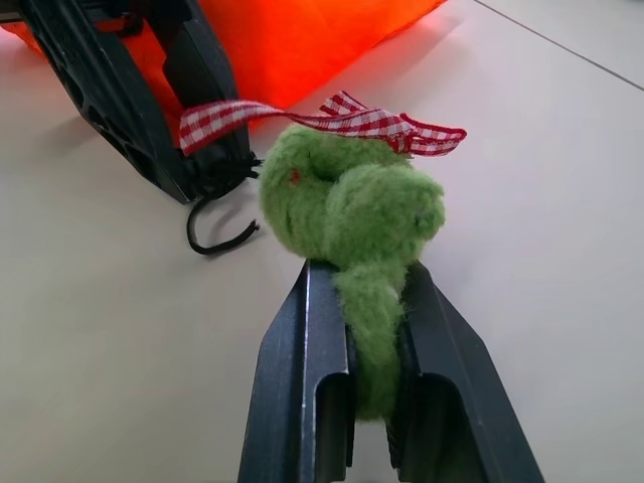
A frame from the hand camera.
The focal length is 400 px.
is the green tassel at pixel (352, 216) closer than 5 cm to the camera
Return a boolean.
False

